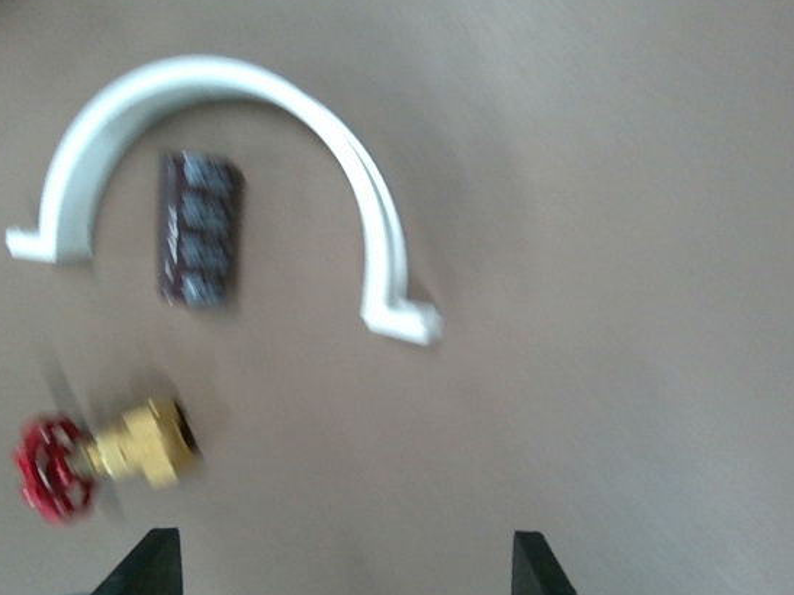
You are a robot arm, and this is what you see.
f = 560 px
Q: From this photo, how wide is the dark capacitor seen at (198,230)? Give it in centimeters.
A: About 3.4 centimeters across.
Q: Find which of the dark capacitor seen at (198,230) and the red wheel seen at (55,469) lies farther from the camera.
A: I'd go with the red wheel.
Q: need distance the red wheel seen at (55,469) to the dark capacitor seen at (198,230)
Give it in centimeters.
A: 13.9 centimeters
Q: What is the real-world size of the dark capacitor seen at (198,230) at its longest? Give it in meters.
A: 0.062 meters.
